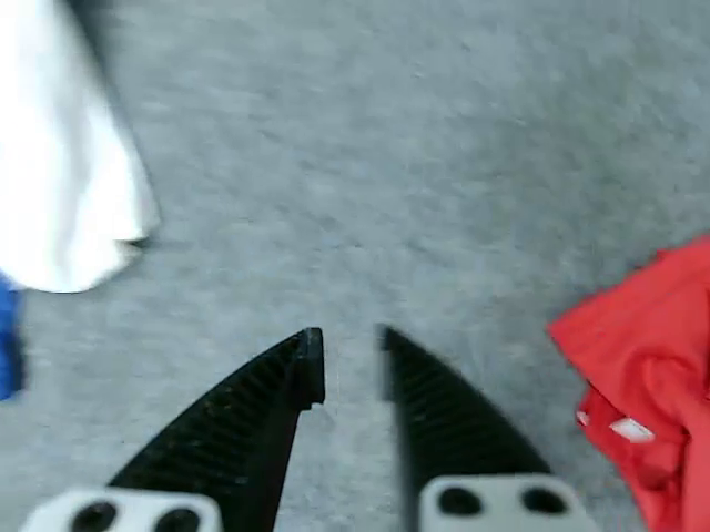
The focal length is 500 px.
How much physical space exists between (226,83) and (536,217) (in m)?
0.170

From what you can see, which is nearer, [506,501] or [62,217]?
[506,501]

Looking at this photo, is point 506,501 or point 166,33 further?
point 166,33

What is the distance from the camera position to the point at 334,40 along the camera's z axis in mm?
252

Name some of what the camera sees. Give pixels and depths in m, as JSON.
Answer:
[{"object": "white shirt", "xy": [56, 166], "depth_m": 0.233}]

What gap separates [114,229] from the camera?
9.47 inches

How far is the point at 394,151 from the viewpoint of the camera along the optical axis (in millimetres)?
256

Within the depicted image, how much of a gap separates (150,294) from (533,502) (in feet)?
0.736

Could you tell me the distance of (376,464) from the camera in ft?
0.878

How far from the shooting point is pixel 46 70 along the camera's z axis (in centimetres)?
23.0

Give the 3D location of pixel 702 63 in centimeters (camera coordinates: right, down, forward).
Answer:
(18.2, -9.9, 25.3)

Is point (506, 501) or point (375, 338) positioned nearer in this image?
point (506, 501)

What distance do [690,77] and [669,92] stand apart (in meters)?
0.013

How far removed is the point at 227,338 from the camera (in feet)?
0.859

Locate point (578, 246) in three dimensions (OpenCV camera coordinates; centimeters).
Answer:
(12.1, -0.7, 25.9)

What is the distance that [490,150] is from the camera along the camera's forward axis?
0.256 metres

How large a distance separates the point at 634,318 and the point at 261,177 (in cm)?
19.9

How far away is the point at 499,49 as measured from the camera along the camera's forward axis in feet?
0.828
